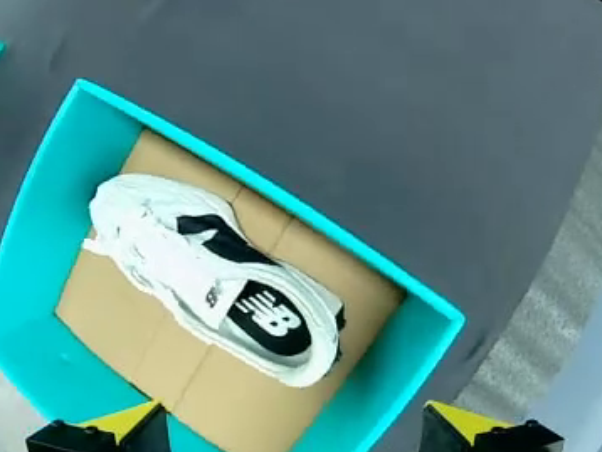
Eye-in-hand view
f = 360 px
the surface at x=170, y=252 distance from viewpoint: 11.0 inches
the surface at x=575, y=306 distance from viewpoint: 14.2 inches
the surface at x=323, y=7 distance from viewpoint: 15.2 inches
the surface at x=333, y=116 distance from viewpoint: 14.9 inches
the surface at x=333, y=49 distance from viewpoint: 15.0 inches
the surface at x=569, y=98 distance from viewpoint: 14.4 inches
